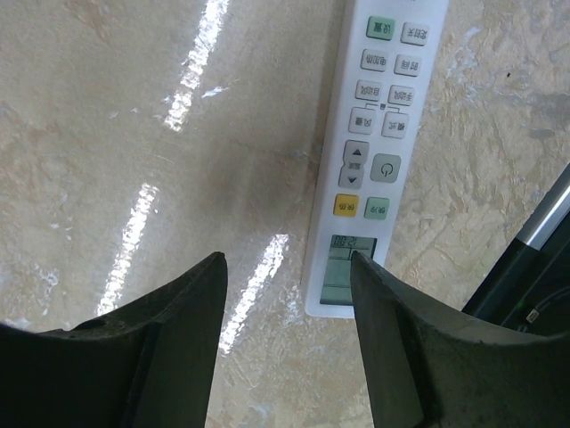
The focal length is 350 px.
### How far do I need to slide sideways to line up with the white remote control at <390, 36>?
Right 3.9 centimeters.

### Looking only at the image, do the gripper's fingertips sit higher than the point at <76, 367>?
Yes.

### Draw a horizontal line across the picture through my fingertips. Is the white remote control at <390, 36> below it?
No.

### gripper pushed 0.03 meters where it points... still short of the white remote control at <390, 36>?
Yes.

